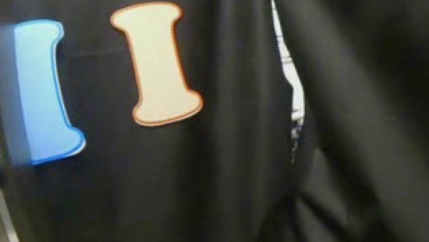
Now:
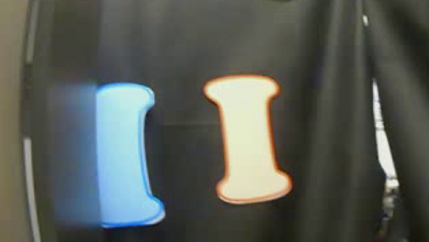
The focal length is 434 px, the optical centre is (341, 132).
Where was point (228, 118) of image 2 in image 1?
[136, 44]
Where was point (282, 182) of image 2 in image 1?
[194, 101]
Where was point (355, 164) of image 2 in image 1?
[262, 77]
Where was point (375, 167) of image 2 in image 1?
[280, 78]
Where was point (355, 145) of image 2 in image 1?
[260, 59]
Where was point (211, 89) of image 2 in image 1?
[117, 19]
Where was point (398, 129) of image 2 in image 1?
[298, 37]
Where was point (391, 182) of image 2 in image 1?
[297, 90]
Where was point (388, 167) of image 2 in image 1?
[293, 76]
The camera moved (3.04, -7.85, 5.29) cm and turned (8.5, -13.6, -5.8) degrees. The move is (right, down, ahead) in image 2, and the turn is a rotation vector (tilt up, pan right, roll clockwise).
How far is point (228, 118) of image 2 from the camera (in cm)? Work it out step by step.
In image 1: (136, 44)
Lens distortion: too large to triangulate
Estimated depth ≈ 92.3 cm
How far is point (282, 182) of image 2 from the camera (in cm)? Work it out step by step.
In image 1: (194, 101)
Lens distortion: too large to triangulate
Estimated depth ≈ 96.5 cm
